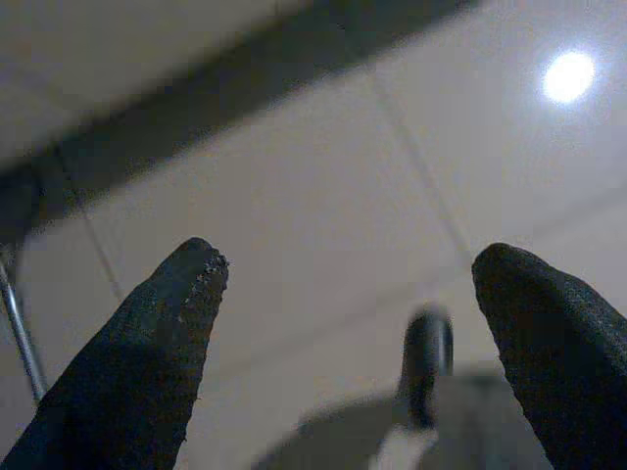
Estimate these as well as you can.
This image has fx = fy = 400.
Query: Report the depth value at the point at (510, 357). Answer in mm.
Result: 85 millimetres
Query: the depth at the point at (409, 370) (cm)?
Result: 60.7 centimetres
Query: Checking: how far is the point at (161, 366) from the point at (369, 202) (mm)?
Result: 571 millimetres
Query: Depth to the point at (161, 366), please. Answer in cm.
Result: 6.7 centimetres
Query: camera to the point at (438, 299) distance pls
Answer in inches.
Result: 23.9 inches
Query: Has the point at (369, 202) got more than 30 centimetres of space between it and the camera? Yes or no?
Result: yes
